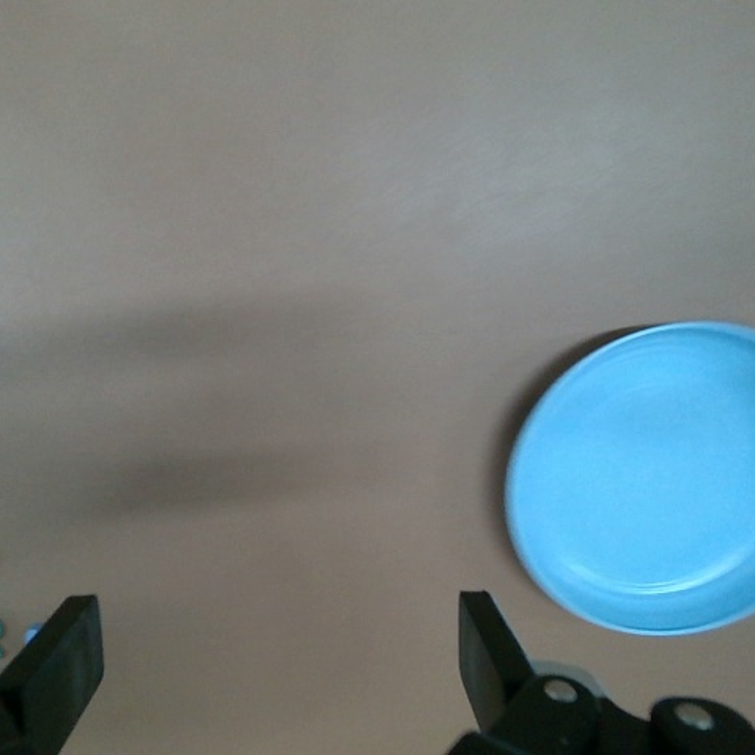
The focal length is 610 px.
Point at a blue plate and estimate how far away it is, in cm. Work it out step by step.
Location: (666, 472)
Edge pixels: (663, 326), (663, 634)
Apparent span = 634 - 326 = 308 px
Real span ≈ 19.4 cm
Distance from the camera = focal length × real span / apparent span = 610 × 19.4 / 308 = 38.4 cm
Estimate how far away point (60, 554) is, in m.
0.406
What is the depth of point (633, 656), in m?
0.411
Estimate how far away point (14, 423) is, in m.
0.389
